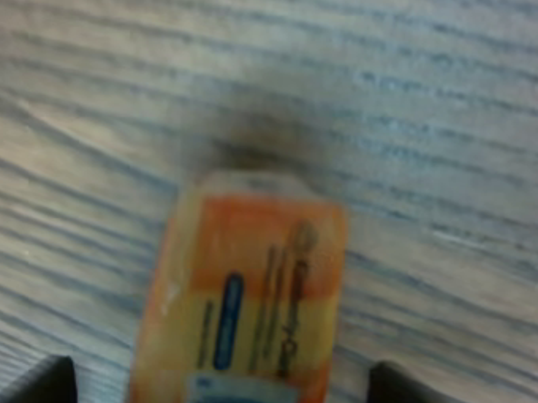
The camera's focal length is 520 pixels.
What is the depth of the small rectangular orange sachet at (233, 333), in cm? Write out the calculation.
True size: about 2.7 cm
Opposite edges: (143, 321), (331, 347)
Size in the image = sqrt((331 - 143)^2 + (347 - 321)^2) = 190 px
Distance = focal length * true size / size in the image = 520 * 2.7 / 190 = 7.4 cm
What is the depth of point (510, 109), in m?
0.116
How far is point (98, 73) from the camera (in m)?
0.124
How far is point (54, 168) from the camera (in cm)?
12.6
